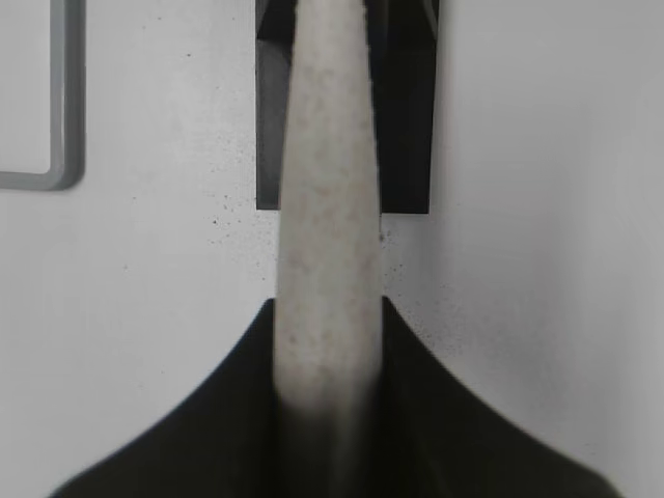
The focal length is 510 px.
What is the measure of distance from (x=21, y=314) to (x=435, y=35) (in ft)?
0.755

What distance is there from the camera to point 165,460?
62 mm

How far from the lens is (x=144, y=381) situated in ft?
0.822

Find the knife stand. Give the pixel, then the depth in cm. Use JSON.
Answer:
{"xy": [410, 125], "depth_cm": 22.3}

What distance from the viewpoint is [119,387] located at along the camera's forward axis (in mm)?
252

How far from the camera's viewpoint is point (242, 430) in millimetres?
69

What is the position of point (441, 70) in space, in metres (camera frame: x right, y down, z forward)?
(0.047, -0.070, 0.223)

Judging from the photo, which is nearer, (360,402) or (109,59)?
(360,402)

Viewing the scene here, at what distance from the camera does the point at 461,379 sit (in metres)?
0.246

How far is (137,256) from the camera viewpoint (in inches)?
9.48

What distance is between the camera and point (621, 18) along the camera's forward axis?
8.55 inches

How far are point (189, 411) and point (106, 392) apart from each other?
0.206m

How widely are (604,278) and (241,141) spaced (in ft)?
0.583

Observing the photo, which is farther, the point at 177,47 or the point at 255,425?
the point at 177,47

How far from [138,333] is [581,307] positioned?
0.210 metres

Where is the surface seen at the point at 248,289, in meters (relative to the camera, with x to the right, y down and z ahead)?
(-0.041, 0.029, 0.242)

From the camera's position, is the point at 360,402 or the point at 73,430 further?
the point at 73,430

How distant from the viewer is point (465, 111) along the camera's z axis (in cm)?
22.6
